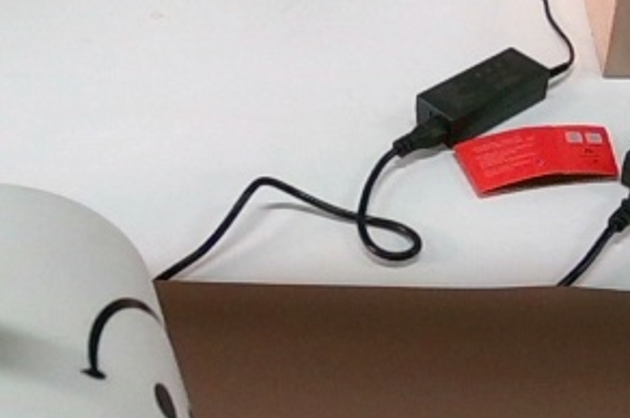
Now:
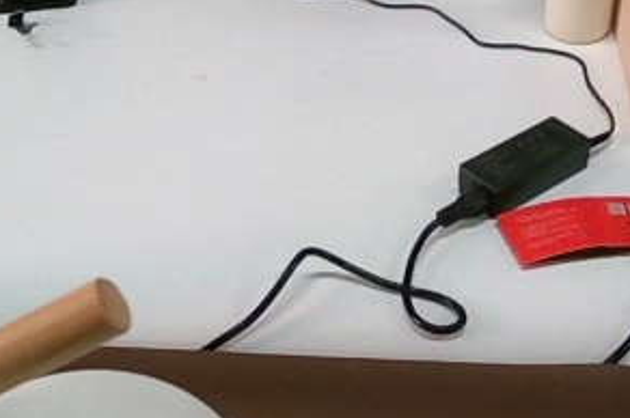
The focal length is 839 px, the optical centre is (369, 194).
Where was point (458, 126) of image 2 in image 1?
[417, 59]
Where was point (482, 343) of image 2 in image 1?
[436, 269]
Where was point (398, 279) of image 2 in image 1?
[353, 208]
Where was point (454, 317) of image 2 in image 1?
[408, 244]
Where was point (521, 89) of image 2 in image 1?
[480, 22]
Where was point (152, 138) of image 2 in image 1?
[107, 76]
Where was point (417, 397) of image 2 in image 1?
[371, 321]
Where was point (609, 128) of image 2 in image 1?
[568, 59]
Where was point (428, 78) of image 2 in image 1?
[388, 13]
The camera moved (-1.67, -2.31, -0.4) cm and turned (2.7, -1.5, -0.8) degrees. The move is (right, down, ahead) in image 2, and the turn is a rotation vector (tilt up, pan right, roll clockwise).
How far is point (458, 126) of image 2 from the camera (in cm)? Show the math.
Same point in image 1: (417, 59)
Lens distortion: small
With the camera's turn undone = (417, 59) rotated by (-2.7, 1.5, 0.8) degrees = (440, 100)
Shift in y = 100 - 126 = -26 px
Pixels from centre = 100 - 194 = -94 px
Depth = (focal length * move down - pixels from centre * move ahead) / shift = (839 * (-2.31) - (-94) * (-0.4)) / (-26) = (-1938.09 - 37.6) / (-26) = -1975.69 / (-26) = 76.0 cm
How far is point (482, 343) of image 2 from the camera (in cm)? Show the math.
Same point in image 1: (436, 269)
Lens distortion: small
With the camera's turn undone = (436, 269) rotated by (-2.7, 1.5, 0.8) degrees = (457, 310)
Shift in y = 310 - 343 = -33 px
Pixels from centre = 310 - 194 = 116 px
Depth = (focal length * move down - pixels from centre * move ahead) / shift = (839 * (-2.31) - 116 * (-0.4)) / (-33) = (-1938.09 - (-46.4)) / (-33) = -1891.69 / (-33) = 57.3 cm
